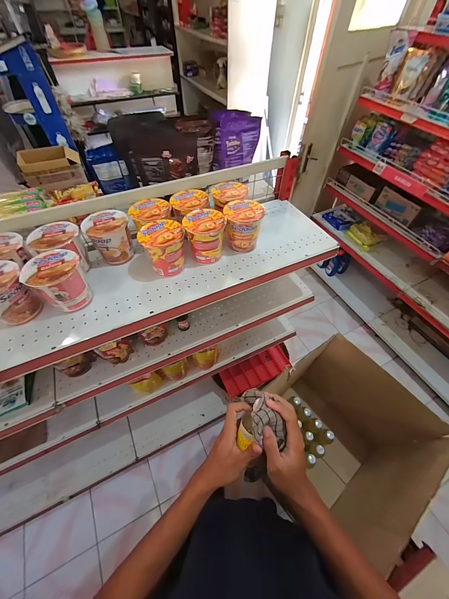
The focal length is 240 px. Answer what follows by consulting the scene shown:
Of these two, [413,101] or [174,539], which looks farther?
[413,101]

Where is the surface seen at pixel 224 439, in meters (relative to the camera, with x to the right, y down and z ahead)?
(0.000, 0.242, 0.408)

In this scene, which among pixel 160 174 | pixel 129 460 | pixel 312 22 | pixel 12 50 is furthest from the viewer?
pixel 312 22

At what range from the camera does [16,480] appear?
41.60 inches

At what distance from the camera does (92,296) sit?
1.887ft

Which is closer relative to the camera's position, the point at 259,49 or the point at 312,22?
the point at 312,22

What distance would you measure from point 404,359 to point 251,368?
1.055 metres

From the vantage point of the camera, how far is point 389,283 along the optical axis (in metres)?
1.551

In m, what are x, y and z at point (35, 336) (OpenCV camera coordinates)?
(-0.414, 0.082, 0.520)

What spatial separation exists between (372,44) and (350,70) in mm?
186

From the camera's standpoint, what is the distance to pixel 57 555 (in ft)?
3.442

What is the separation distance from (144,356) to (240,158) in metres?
0.742

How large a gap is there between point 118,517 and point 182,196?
147.4cm

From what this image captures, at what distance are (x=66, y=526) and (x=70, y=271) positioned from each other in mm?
1334

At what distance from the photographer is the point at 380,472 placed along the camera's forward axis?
0.715 meters

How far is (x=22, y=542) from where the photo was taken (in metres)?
1.054

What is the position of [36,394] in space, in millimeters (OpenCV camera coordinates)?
(-531, 270, 669)

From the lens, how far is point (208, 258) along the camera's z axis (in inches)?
25.02

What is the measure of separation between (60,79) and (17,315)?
7.650ft

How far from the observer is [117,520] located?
1136mm

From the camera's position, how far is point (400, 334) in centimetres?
165.2

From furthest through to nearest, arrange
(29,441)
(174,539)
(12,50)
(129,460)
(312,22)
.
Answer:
(312,22), (12,50), (129,460), (29,441), (174,539)

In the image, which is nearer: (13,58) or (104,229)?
(104,229)
